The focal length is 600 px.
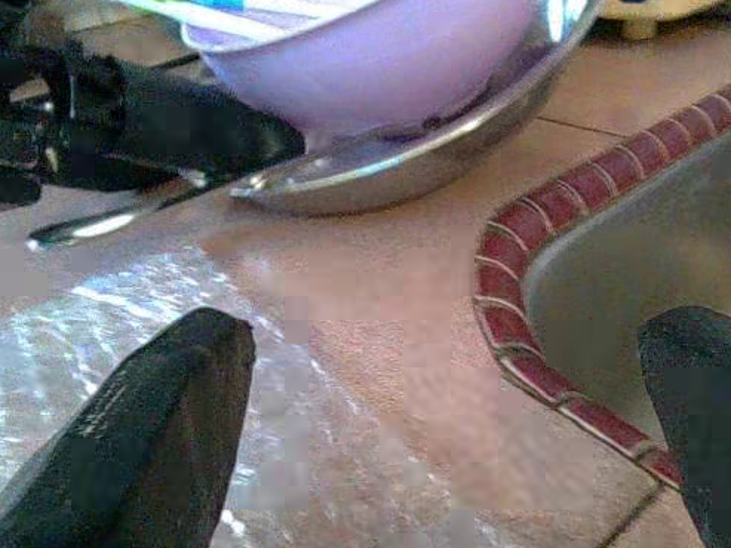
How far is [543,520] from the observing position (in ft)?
0.358

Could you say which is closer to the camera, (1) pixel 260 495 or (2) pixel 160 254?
(1) pixel 260 495

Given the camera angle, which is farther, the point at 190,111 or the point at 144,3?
the point at 144,3

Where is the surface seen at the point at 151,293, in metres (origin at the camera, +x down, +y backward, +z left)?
(0.007, -0.204, 0.071)

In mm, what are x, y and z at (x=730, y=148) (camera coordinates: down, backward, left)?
(-60, -274, -175)

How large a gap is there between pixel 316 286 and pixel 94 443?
0.129 meters

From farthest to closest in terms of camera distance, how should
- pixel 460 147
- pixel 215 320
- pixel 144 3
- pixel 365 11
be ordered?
pixel 144 3
pixel 460 147
pixel 365 11
pixel 215 320

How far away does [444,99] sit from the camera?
198mm

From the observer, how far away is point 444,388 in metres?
0.144

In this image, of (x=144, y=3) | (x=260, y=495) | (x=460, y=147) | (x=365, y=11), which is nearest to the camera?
(x=260, y=495)

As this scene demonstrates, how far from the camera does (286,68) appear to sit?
0.595 feet

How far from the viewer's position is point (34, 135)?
0.182 metres

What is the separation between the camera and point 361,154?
0.203 meters

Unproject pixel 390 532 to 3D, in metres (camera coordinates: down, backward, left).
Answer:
(0.050, -0.113, -0.005)

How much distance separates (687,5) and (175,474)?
36.5cm

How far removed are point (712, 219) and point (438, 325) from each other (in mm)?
198

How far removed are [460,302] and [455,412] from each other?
1.71 inches

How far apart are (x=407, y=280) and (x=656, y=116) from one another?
16.6 centimetres

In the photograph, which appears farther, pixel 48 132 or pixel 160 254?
pixel 160 254

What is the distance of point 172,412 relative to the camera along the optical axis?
0.067 m

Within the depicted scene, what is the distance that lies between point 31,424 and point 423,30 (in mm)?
151

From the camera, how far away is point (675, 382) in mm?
86

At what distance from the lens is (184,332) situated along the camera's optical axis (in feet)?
0.274
